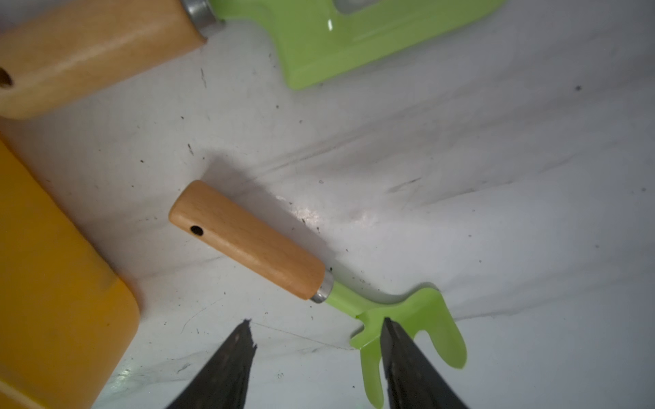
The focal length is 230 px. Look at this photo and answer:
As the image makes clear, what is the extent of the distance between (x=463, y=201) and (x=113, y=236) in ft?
0.640

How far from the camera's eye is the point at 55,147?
0.110 metres

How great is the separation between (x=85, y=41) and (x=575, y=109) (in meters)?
0.184

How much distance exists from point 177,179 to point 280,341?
5.09 inches

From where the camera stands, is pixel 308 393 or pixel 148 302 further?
pixel 308 393

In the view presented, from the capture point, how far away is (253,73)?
0.308 feet

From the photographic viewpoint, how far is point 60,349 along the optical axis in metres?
0.106

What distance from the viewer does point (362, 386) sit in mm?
198

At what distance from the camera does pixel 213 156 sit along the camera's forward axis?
0.110 m

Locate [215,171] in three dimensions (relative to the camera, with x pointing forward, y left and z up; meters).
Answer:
(0.114, 0.052, 0.015)

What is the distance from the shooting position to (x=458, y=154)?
107 mm

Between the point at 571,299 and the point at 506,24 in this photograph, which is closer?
the point at 506,24

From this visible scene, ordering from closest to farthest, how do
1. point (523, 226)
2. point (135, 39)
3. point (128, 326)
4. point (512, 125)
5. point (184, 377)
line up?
point (135, 39) → point (512, 125) → point (523, 226) → point (128, 326) → point (184, 377)

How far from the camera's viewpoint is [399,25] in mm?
83

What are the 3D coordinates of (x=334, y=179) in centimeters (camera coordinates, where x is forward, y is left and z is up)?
(11.4, -0.7, 1.2)

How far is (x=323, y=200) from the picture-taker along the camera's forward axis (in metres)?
0.119

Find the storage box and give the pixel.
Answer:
(52, 283)

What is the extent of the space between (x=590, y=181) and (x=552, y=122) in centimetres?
3.9
